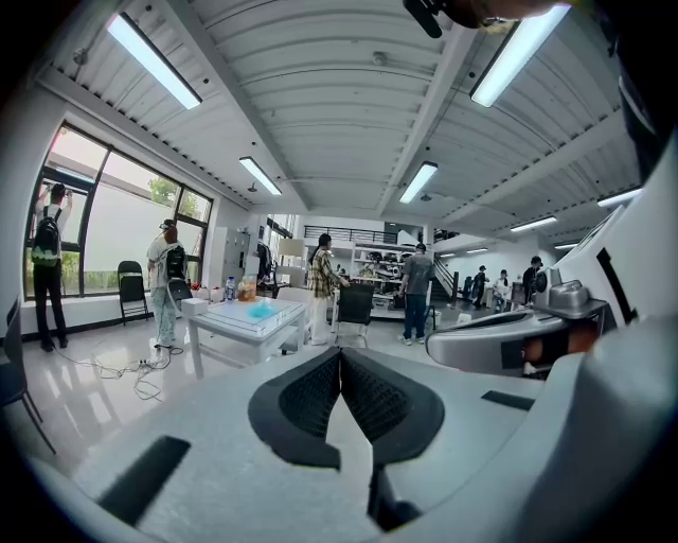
**Okay, point [222, 286] versus the table at [245, 318]: which one's closer to the camera?**
table at [245, 318]

**Distance of point [257, 184] from camera < 2m? Return a boolean.**
false

**What is the distance between the camera and point [262, 280]? I need it in metres. Number only.**
4.90

**What's the range from the camera to point [427, 316]? I need it in metres. Number only.**
2.82

**Which object lies further away from the lens, point [268, 274] or point [326, 277]?**
point [268, 274]

**Where along the depth axis is point [376, 157], counting from the camera? I need it in metres. Number only.**
2.17

**What is the Euclidean distance between point [427, 316] and the table at [245, 318]? I need it in metres. Number only.**
3.08

**Please give distance of point [222, 286] from point [268, 274]. I need it in metres. Number only.**
2.22

